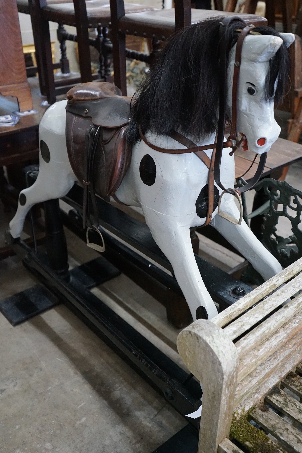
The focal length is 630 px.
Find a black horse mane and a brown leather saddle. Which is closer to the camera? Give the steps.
Black horse mane: at (193, 82), depth ≈ 153.7 cm
Brown leather saddle: at (97, 142), depth ≈ 187.4 cm
Depths: 153.7 < 187.4
Closer: black horse mane
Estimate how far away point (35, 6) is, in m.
2.708
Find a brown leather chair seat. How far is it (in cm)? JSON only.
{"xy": [167, 21], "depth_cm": 226.7}
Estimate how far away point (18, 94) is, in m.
2.568
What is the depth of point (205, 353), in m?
1.348
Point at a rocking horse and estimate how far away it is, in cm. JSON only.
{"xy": [172, 144], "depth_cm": 165.9}
